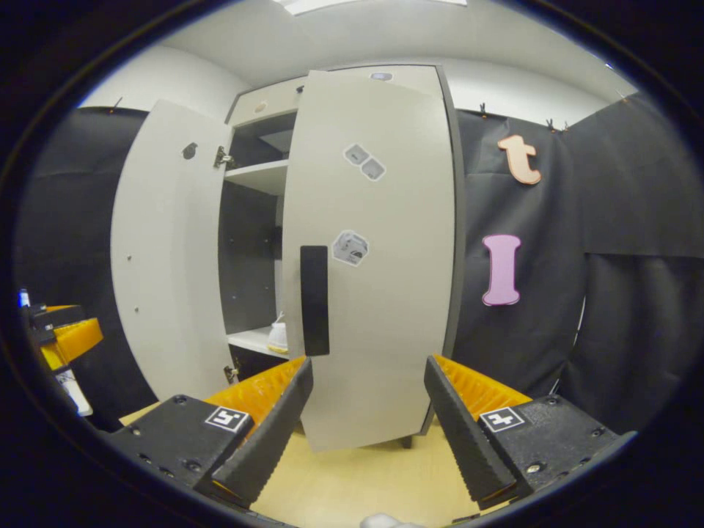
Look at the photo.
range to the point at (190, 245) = 0.40 meters
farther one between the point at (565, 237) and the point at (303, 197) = the point at (565, 237)
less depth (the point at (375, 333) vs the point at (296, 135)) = the point at (296, 135)
